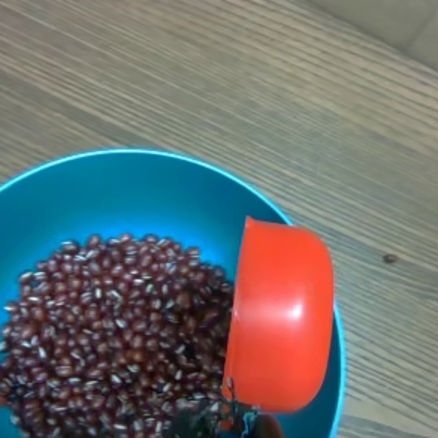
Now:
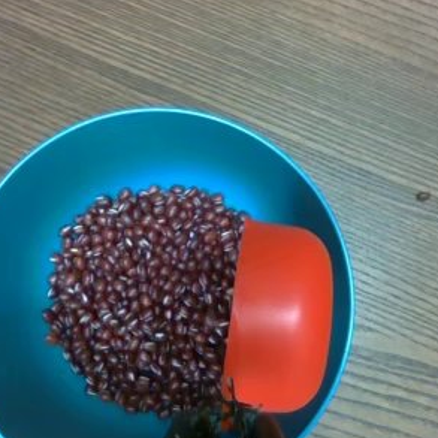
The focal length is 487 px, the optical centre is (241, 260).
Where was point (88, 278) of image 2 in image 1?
[48, 331]
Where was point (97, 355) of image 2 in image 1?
[52, 418]
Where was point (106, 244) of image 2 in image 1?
[71, 293]
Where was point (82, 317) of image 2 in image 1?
[38, 375]
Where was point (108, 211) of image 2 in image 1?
[74, 257]
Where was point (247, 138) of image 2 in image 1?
[235, 186]
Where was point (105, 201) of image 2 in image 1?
[72, 246]
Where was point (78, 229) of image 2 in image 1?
[39, 276]
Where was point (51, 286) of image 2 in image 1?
[3, 338]
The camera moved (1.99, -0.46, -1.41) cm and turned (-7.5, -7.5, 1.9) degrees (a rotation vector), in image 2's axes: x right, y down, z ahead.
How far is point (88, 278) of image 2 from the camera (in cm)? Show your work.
Match in image 1: (48, 331)
Lens distortion: small
Without the rotation = (48, 331) rotated by (7.5, 7.5, -1.9) degrees = (121, 270)
Parallax in x = 121 − 88 = 33 px
Pixels from centre = 121 − 241 = -120 px
Depth = (focal length × move right − pixels from centre × move ahead) / parallax = (487 × 1.99 − (-120) × (-1.41)) / 33 = (969.13 − 169.2) / 33 = 799.93 / 33 = 24.2 cm
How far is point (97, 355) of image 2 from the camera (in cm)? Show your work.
Match in image 1: (52, 418)
Lens distortion: small
Without the rotation = (52, 418) rotated by (7.5, 7.5, -1.9) degrees = (131, 350)
Parallax in x = 131 − 97 = 34 px
Pixels from centre = 131 − 241 = -110 px
Depth = (focal length × move right − pixels from centre × move ahead) / parallax = (487 × 1.99 − (-110) × (-1.41)) / 34 = (969.13 − 155.1) / 34 = 814.03 / 34 = 23.9 cm
